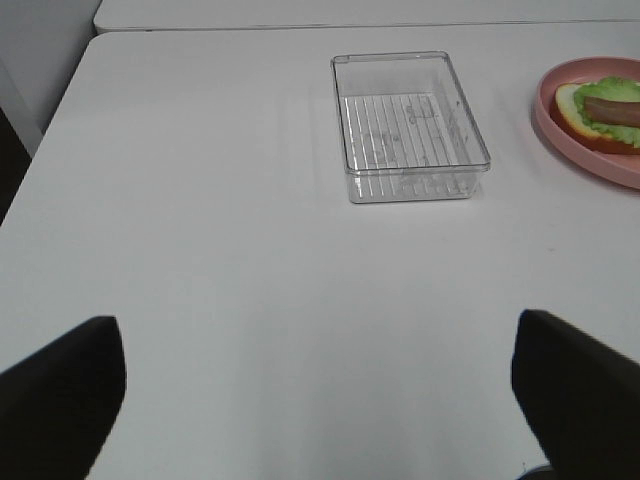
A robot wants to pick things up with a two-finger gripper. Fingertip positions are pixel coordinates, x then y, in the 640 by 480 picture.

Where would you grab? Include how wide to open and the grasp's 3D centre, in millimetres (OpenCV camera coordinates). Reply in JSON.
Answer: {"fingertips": [[430, 119], [482, 120]], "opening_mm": 55, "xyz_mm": [147, -104, 528]}

